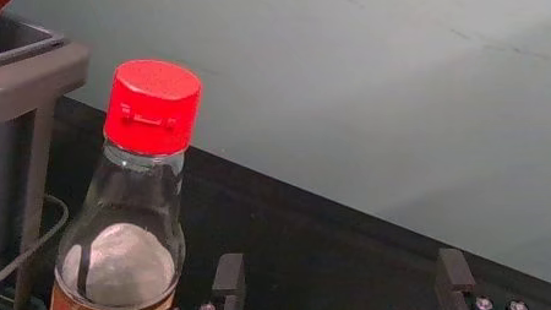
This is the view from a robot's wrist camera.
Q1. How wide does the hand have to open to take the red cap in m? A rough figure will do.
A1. 0.03 m

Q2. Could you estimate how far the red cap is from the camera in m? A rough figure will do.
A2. 0.15 m

